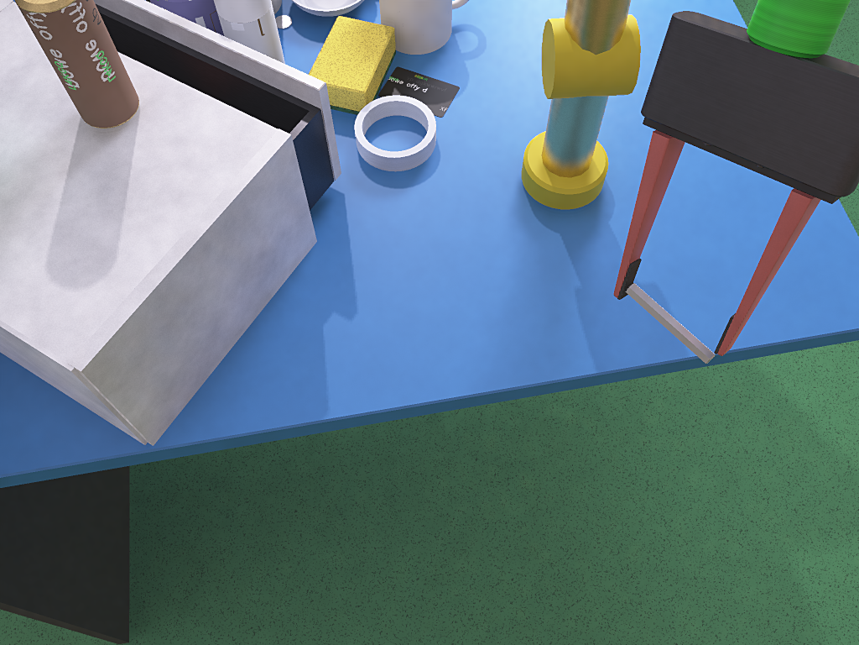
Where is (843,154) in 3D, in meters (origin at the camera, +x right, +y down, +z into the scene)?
(0.221, -0.090, 0.415)

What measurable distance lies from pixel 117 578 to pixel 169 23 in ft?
3.756

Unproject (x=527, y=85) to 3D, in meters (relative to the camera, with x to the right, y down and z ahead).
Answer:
(0.119, -0.289, 0.947)

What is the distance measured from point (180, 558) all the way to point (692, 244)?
4.107 feet

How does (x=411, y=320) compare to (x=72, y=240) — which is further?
(x=411, y=320)

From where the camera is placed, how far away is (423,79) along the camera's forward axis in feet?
3.122

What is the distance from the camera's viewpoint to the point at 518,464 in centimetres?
170.0

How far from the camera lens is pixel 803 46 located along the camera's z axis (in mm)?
408

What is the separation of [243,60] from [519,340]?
39.1 cm

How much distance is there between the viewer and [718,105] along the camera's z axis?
451 mm

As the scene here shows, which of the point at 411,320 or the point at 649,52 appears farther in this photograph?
the point at 649,52

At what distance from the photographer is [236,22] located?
836 millimetres

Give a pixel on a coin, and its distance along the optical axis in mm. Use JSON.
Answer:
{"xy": [283, 22], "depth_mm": 999}

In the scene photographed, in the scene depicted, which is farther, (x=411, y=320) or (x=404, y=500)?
(x=404, y=500)

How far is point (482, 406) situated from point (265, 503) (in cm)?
52.2

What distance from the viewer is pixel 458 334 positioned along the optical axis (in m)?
0.786

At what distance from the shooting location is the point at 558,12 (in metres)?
1.007

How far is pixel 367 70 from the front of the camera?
35.61 inches
